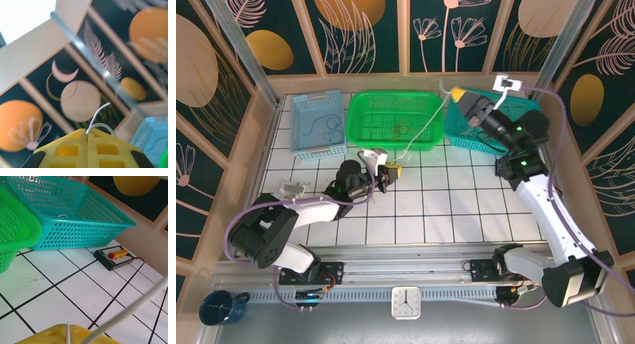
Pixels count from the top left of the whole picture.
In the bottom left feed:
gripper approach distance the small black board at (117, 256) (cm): 40
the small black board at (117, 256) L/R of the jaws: right
